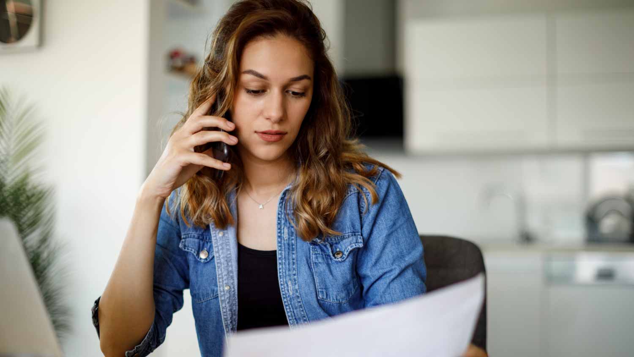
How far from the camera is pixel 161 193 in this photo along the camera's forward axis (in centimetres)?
114

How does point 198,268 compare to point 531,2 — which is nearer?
point 198,268

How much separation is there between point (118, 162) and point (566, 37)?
9.29ft

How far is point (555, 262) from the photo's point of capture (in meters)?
3.12

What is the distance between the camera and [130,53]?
2.26 m

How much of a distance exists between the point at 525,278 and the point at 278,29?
2.53 metres

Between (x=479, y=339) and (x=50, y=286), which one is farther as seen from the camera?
(x=50, y=286)

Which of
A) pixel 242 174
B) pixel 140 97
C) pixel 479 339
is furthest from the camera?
pixel 140 97

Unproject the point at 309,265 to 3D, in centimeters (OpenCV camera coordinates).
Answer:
(-2, 21, 125)

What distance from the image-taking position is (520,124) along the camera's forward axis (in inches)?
135

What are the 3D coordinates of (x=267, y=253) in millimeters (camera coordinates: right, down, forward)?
(-120, 182, 1272)

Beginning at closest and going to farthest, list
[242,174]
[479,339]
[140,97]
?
[479,339] < [242,174] < [140,97]

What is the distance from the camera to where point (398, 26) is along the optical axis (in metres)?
3.85

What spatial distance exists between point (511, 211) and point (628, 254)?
2.70 feet

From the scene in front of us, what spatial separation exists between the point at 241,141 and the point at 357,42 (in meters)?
2.78

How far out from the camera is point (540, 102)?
3.40 meters

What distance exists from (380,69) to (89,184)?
2307 millimetres

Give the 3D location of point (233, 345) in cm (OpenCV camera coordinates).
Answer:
(-8, 15, 47)

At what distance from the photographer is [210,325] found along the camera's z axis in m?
1.28

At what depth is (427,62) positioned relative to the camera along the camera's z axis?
140 inches

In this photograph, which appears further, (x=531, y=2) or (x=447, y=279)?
(x=531, y=2)

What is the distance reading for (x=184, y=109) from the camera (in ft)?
4.91

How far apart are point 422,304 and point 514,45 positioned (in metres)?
3.30
